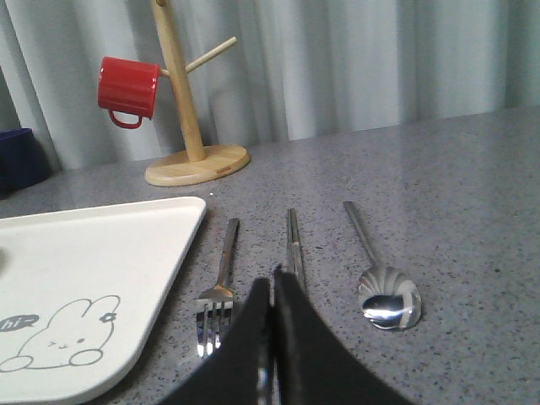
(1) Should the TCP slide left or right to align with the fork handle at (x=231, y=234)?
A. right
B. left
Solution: B.
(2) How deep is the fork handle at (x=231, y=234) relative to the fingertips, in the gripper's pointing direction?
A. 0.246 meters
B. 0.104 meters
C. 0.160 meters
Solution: A.
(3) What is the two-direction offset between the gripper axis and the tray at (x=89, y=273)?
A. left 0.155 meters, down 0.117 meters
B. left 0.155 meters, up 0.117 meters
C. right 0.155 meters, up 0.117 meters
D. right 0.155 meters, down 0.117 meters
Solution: A.
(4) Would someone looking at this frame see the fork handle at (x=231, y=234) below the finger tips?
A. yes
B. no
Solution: B.
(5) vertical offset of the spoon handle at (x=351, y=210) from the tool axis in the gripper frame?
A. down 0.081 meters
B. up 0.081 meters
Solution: A.
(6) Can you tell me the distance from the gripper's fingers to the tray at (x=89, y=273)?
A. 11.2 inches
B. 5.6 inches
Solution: A.
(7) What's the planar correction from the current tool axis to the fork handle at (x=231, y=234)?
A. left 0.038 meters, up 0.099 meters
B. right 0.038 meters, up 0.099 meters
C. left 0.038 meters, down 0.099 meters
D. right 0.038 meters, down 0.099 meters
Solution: C.
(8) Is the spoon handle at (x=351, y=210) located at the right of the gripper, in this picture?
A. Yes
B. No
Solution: A.
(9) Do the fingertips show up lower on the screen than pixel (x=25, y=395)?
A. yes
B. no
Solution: B.
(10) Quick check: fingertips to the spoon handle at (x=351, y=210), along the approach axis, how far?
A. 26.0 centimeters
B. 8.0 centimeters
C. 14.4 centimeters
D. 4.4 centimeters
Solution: A.
